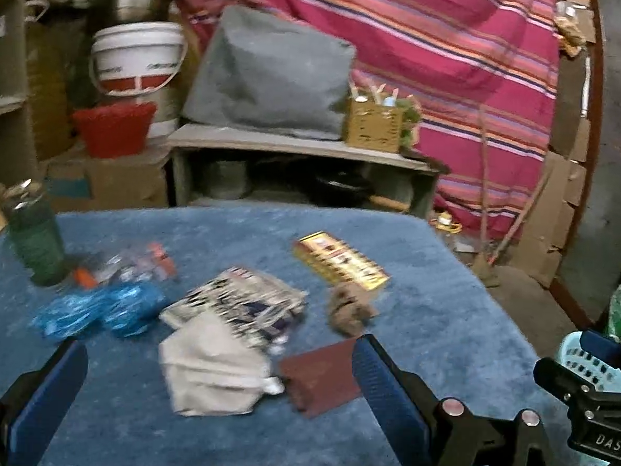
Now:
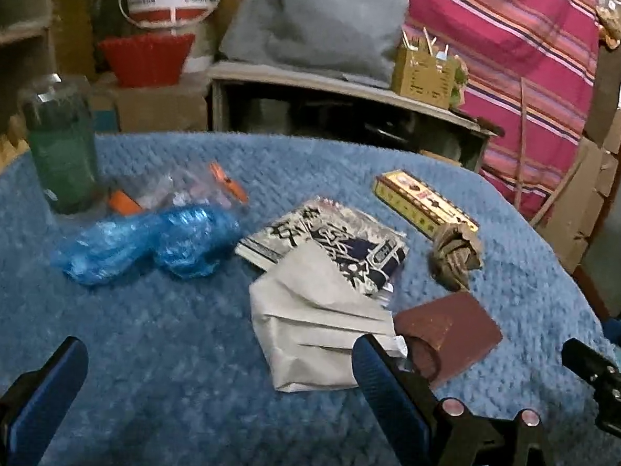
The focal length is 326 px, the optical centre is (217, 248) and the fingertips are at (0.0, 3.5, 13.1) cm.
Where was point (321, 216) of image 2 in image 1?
[229, 286]
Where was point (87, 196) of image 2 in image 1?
[57, 273]
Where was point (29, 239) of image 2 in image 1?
[14, 305]
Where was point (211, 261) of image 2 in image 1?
[144, 324]
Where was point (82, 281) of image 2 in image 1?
[52, 339]
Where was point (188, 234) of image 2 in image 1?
[125, 306]
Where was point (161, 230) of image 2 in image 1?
[107, 303]
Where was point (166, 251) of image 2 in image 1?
[109, 318]
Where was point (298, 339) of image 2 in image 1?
[191, 380]
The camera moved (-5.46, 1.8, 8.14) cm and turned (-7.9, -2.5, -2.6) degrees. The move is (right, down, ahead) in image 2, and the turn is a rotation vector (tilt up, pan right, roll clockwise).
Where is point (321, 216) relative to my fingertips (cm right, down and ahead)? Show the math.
Match in image 1: (229, 286)
Lens distortion: small
Without the rotation = (229, 286) rotated by (7.9, 2.5, 2.6) degrees = (242, 242)
Parallax in x = 242 - 321 = -79 px
Pixels from centre = 242 - 217 = 25 px
Depth = (focal length * move right - pixels from centre * move ahead) / parallax = (326 * (-5.46) - 25 * 8.14) / (-79) = (-1779.96 - 203.5) / (-79) = -1983.46 / (-79) = 25.1 cm
Right of the camera ≈ 8.3 cm
Down from the camera ≈ -2.6 cm
From the fingertips = (right, down, depth) - fingertips = (8.3, -2.6, 25.1) - (0.0, 3.5, 13.1) = (8.3, -6.1, 12.0) cm
If I closed now, would that point be between the fingertips? no
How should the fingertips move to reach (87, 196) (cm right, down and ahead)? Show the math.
Match in image 1: (57, 273)
Lens distortion: too large to triangulate
Depth by eye ≈ 25.9 cm
Right of the camera ≈ -11.0 cm
Down from the camera ≈ -4.4 cm
From the fingertips = (right, down, depth) - fingertips = (-11.0, -4.4, 25.9) - (0.0, 3.5, 13.1) = (-11.0, -7.9, 12.8) cm
If I closed now, would that point be between the fingertips? no
